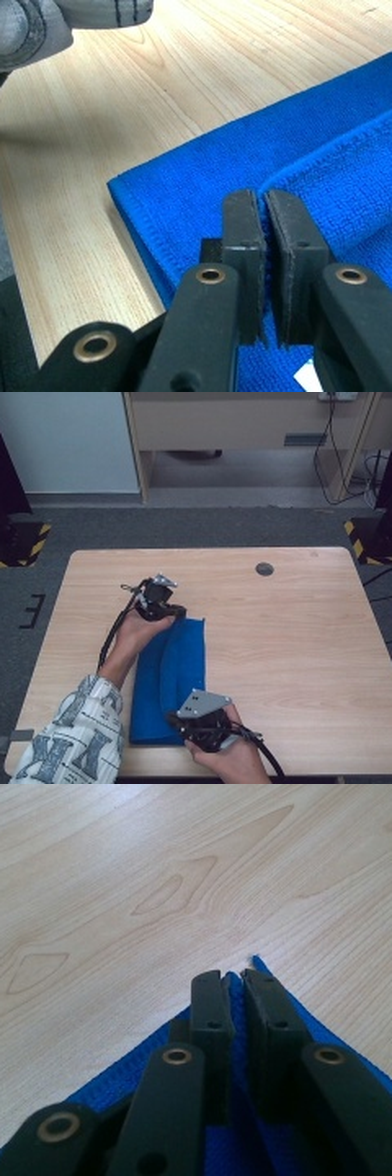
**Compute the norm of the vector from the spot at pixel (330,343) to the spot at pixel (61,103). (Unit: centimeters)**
23.8

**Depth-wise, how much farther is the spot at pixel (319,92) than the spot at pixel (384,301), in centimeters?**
14.6

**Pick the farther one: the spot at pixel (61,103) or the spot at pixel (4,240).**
spot at pixel (4,240)

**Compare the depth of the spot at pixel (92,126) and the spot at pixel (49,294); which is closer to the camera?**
spot at pixel (49,294)

